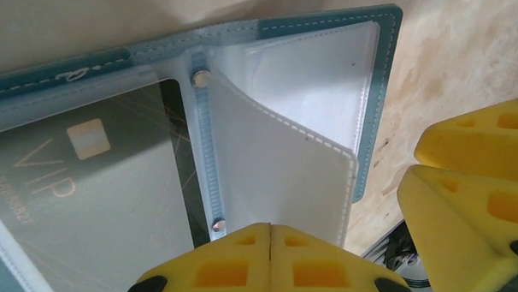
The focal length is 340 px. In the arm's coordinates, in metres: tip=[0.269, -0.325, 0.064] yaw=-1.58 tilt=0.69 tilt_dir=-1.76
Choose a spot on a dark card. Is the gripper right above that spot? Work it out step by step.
Dark card: at (95, 168)
Spot straight below the gripper: (196, 163)
Error right in the picture ≈ -0.032 m
Error up in the picture ≈ 0.015 m
Picture right, in the arm's axes = (cos(yaw), sin(yaw)) = (cos(-1.58), sin(-1.58)) = (-0.009, -1.000)
Picture up, in the arm's axes = (-sin(yaw), cos(yaw)) = (1.000, -0.009)
Move = error right * picture right + error up * picture up = -0.032 * (-0.009, -1.000) + 0.015 * (1.000, -0.009) = (0.015, 0.032) m
Target = tip + move = (0.269, -0.325) + (0.015, 0.032) = (0.284, -0.293) m
Distance to move = sqrt(0.015^2 + 0.032^2) = 0.035 m
Lined up (within 0.02 m)? 0.035 >= 0.02, so no
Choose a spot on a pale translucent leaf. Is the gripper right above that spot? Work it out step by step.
Pale translucent leaf: at (273, 168)
Spot straight below the gripper: (196, 163)
Error right in the picture ≈ 0.008 m
Error up in the picture ≈ 0.017 m
Picture right, in the arm's axes = (cos(yaw), sin(yaw)) = (cos(-1.58), sin(-1.58)) = (-0.009, -1.000)
Picture up, in the arm's axes = (-sin(yaw), cos(yaw)) = (1.000, -0.009)
Move = error right * picture right + error up * picture up = 0.008 * (-0.009, -1.000) + 0.017 * (1.000, -0.009) = (0.017, -0.008) m
Target = tip + move = (0.269, -0.325) + (0.017, -0.008) = (0.286, -0.333) m
Distance to move = sqrt(0.017^2 + (-0.008)^2) = 0.019 m
Lined up (within 0.02 m)? 0.019 < 0.02, so yes
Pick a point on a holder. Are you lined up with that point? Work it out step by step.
Holder: at (325, 26)
Spot straight below the gripper: (196, 163)
Error right in the picture ≈ 0.061 m
Error up in the picture ≈ 0.040 m
Picture right, in the arm's axes = (cos(yaw), sin(yaw)) = (cos(-1.58), sin(-1.58)) = (-0.009, -1.000)
Picture up, in the arm's axes = (-sin(yaw), cos(yaw)) = (1.000, -0.009)
Move = error right * picture right + error up * picture up = 0.061 * (-0.009, -1.000) + 0.040 * (1.000, -0.009) = (0.039, -0.061) m
Target = tip + move = (0.269, -0.325) + (0.039, -0.061) = (0.308, -0.386) m
Distance to move = sqrt(0.039^2 + (-0.061)^2) = 0.072 m
Lined up (within 0.02 m)? 0.072 >= 0.02, so no
